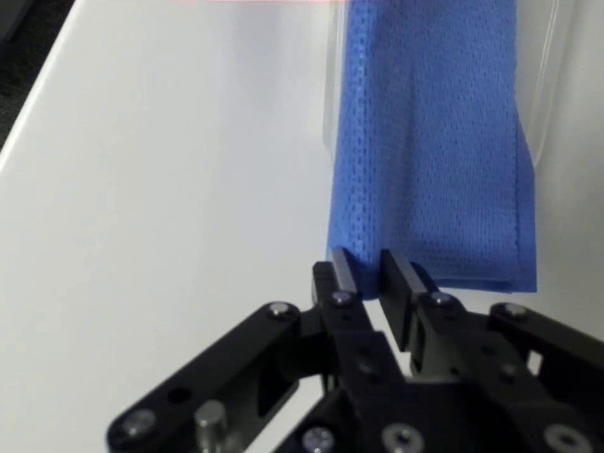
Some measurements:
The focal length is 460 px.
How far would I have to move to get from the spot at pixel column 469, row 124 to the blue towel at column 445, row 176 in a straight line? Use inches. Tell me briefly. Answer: ~1.1 inches
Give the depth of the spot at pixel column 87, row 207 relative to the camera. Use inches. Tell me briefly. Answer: Around 9.1 inches.
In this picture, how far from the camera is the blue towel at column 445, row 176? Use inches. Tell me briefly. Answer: I'd estimate 8.1 inches.
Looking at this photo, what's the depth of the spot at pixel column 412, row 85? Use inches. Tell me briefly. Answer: That's 7.8 inches.
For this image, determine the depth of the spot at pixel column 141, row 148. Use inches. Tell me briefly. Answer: Its depth is about 9.1 inches.
